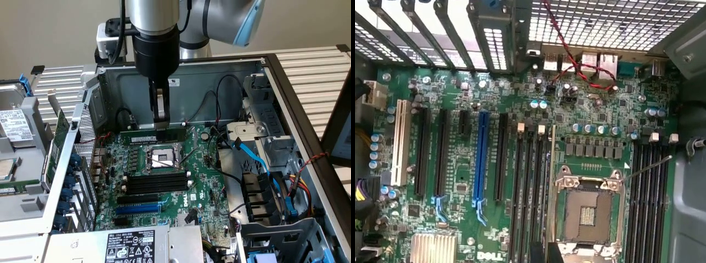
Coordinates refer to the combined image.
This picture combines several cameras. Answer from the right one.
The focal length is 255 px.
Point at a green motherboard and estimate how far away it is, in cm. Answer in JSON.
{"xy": [457, 216], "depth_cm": 26.9}
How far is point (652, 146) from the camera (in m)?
0.270
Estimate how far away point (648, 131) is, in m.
0.268
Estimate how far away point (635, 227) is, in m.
0.272
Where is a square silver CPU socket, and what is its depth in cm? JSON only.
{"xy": [588, 213], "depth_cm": 27.2}
